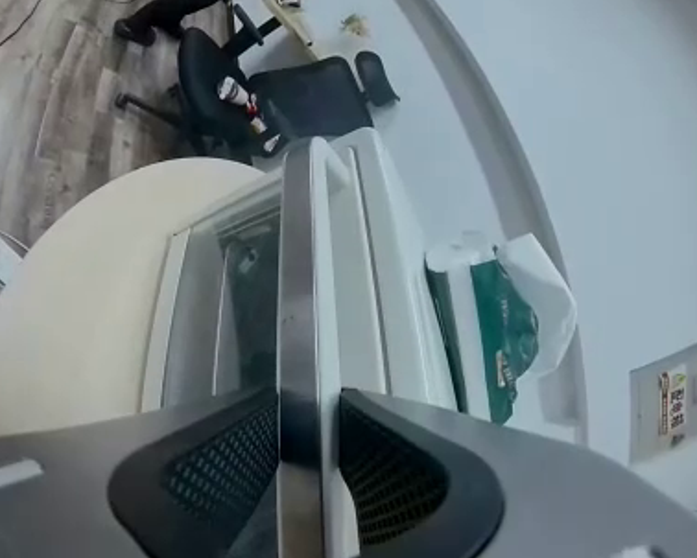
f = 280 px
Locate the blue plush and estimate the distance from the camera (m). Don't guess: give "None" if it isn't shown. None
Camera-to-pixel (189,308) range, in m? The depth is 0.252 metres.
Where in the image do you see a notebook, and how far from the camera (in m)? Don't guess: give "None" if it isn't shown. None
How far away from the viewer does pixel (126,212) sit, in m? 0.245 metres.
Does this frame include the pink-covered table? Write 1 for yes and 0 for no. 0
